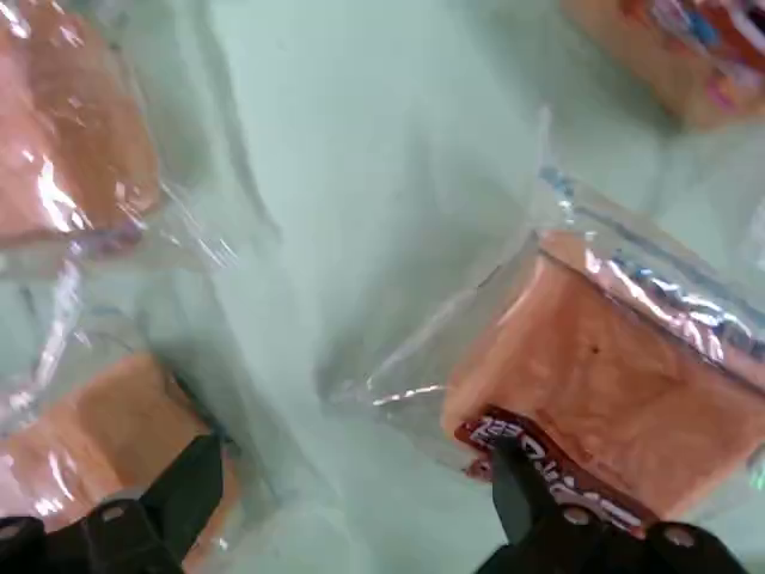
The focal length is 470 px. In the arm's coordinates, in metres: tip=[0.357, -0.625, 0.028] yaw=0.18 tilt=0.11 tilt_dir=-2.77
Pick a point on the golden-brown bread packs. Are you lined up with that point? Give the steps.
Golden-brown bread packs: at (622, 408)
Spot straight below the gripper: (373, 409)
Offset right in the image ≈ 0.075 m
Offset up in the image ≈ 0.025 m
Image right, in the arm's axes = (cos(yaw), sin(yaw)) = (cos(0.18), sin(0.18)) = (0.984, 0.179)
Image up, in the arm's axes = (-sin(yaw), cos(yaw)) = (-0.179, 0.984)
Move = offset right × image right + offset up × image up = 0.075 × (0.984, 0.179) + 0.025 × (-0.179, 0.984) = (0.069, 0.038) m
Target = tip + move = (0.357, -0.625) + (0.069, 0.038) = (0.426, -0.587) m
Distance to move = √(0.069² + 0.038²) = 0.079 m
Lined up (within 0.02 m)? 0.079 ≥ 0.02, so no
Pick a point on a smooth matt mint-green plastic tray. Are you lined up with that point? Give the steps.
Smooth matt mint-green plastic tray: at (360, 179)
Spot straight below the gripper: (373, 409)
Offset right in the image ≈ -0.004 m
Offset up in the image ≈ 0.089 m
Image right, in the arm's axes = (cos(yaw), sin(yaw)) = (cos(0.18), sin(0.18)) = (0.984, 0.179)
Image up, in the arm's axes = (-sin(yaw), cos(yaw)) = (-0.179, 0.984)
Move = offset right × image right + offset up × image up = -0.004 × (0.984, 0.179) + 0.089 × (-0.179, 0.984) = (-0.020, 0.087) m
Target = tip + move = (0.357, -0.625) + (-0.020, 0.087) = (0.337, -0.538) m
Distance to move = √((-0.020)² + 0.087²) = 0.089 m
Lined up (within 0.02 m)? 0.089 ≥ 0.02, so no
